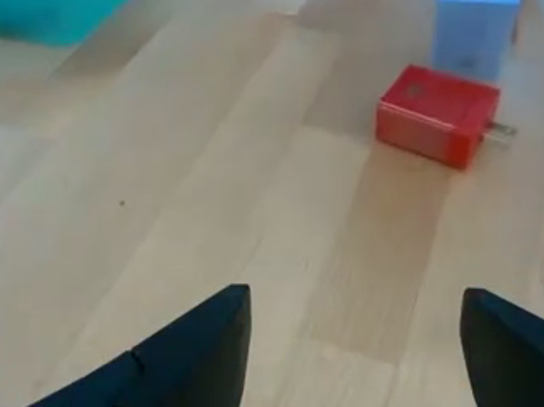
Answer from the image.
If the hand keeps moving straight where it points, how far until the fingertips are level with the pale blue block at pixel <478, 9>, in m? Around 0.235m to go.
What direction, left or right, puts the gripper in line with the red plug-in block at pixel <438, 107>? It's right for the red plug-in block at pixel <438, 107>.
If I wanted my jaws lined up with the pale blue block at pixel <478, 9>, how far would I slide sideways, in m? Looks like 0.089m to the right.
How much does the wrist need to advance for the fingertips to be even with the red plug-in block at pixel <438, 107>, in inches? Roughly 7.8in ahead of the tips.
